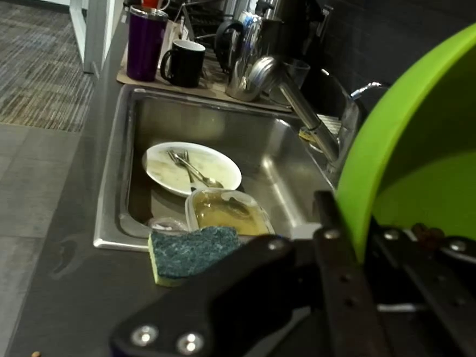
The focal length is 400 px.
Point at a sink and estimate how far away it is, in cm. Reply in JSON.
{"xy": [275, 179], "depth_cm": 98.1}
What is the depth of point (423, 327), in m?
0.090
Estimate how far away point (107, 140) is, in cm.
66.5
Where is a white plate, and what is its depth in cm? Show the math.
Pixel: (219, 163)
Edges: (145, 169), (239, 169)
Apparent size = 239 - 145 = 94 px
Actual size ≈ 21.3 cm
Depth = focal length × actual size / apparent size = 400 × 21.3 / 94 = 90.6 cm
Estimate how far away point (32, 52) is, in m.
3.436
